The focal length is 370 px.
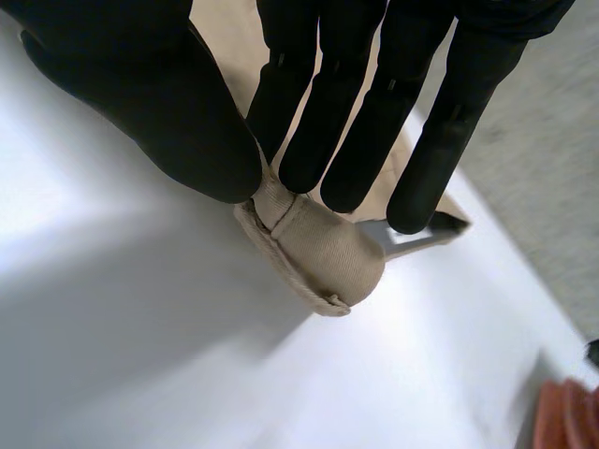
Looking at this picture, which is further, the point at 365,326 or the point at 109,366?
the point at 365,326

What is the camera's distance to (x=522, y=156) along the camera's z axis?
0.55 metres

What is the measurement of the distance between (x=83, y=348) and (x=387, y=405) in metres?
0.17

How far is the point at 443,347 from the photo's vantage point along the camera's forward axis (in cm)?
29.8

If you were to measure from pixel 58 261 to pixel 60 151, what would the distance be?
5.9cm

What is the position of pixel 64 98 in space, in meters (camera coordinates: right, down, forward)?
(-0.124, -0.066, 0.196)

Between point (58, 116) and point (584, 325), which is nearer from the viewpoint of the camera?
point (58, 116)

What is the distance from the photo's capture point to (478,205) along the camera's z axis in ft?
1.88

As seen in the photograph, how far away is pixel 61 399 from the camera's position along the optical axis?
0.431 ft

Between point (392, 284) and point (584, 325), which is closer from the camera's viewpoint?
point (392, 284)

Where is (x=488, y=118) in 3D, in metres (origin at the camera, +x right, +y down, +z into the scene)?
(0.297, -0.160, 0.567)

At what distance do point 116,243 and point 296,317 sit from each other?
10.7cm

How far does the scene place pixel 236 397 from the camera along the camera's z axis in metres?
0.17

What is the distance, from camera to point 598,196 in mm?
509

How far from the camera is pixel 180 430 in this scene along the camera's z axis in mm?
150

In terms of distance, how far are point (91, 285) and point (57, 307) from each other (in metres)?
0.01

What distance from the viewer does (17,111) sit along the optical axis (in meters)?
0.18

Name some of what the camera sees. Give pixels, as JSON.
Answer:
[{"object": "rolled tan hem", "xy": [317, 253]}]
